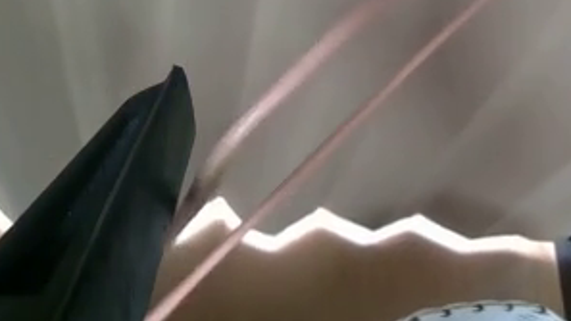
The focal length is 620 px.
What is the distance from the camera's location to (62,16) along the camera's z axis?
0.578m

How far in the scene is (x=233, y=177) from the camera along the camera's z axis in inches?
36.57

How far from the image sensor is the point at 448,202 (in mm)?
992

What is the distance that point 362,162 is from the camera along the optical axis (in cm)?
83.9

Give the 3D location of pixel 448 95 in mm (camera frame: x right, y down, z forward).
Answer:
(182, -72, 669)

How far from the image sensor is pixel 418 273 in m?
1.134

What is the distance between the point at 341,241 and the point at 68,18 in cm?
68.5

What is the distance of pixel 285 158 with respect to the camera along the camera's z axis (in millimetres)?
834

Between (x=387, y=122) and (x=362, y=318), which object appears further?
(x=362, y=318)

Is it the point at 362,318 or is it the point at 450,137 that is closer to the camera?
the point at 450,137

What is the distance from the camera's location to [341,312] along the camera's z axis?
1.089 metres

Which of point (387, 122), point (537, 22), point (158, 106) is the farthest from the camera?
point (387, 122)

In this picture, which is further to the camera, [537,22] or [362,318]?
[362,318]

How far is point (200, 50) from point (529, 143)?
1.464 feet

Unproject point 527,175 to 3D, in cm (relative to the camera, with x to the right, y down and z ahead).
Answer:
(36.3, 2.4, 89.0)

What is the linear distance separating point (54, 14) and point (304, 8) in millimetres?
223

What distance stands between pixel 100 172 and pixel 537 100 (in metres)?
0.614

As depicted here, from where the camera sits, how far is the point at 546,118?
0.722m

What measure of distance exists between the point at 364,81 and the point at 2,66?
359 mm

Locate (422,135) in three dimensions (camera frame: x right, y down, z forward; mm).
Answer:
(171, -30, 757)

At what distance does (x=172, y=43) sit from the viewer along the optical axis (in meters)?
0.595

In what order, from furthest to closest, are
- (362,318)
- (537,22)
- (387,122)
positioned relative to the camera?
(362,318), (387,122), (537,22)

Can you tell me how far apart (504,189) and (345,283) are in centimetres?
33.7
